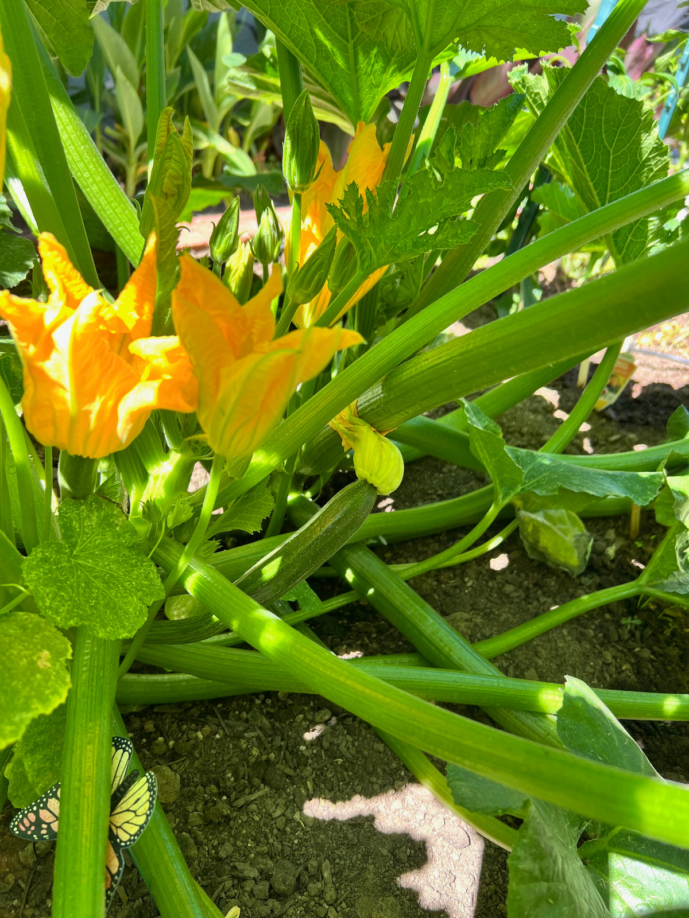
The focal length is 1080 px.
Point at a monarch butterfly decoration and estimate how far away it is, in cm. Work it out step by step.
Position in the image: (122, 812)
Endpoints: (20, 837), (156, 792)
Apparent span = sqrt((156 - 20)^2 + (837 - 792)^2) = 143 px
True span: about 7.9 cm
Distance = focal length * true span / apparent span = 1080 * 7.9 / 143 = 59.7 cm
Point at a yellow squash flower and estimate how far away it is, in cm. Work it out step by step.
Position in the image: (332, 193)
Endpoints: (306, 327), (361, 121)
Apparent span = sqrt((361 - 306)^2 + (327 - 121)^2) = 213 px
True span: about 14.5 cm
Distance = focal length * true span / apparent span = 1080 * 14.5 / 213 = 73.5 cm
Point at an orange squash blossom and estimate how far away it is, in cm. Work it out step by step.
Position in the image: (243, 358)
Endpoints: (188, 255), (273, 428)
Apparent span = sqrt((273 - 188)^2 + (428 - 255)^2) = 193 px
True span: about 9.5 cm
Distance = focal length * true span / apparent span = 1080 * 9.5 / 193 = 53.2 cm
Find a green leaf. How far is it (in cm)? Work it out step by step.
Position in the image: (602, 151)
Endpoints: (546, 64), (650, 242)
Apparent span = sqrt((650 - 546)^2 + (242 - 64)^2) = 206 px
True span: about 17.0 cm
Distance = focal length * true span / apparent span = 1080 * 17.0 / 206 = 89.1 cm
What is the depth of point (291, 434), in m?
0.661
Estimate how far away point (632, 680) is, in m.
0.901
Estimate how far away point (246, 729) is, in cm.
81.8
